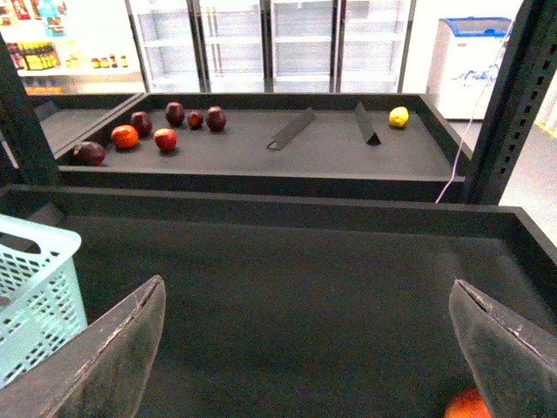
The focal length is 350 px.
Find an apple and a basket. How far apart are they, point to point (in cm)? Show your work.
Apple: at (165, 137), depth ≈ 113.1 cm
Basket: at (41, 304), depth ≈ 44.4 cm
Gap across the image ≈ 37.2 cm
Depth gap = 113.1 − 44.4 = 68.7 cm
Total distance = √(gap across the image² + depth gap²) = √(37.2² + 68.7²) = 78.1 cm
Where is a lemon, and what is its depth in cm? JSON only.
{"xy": [399, 117], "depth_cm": 124.6}
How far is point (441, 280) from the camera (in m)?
0.65
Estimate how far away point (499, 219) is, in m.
0.72
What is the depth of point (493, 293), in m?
0.62
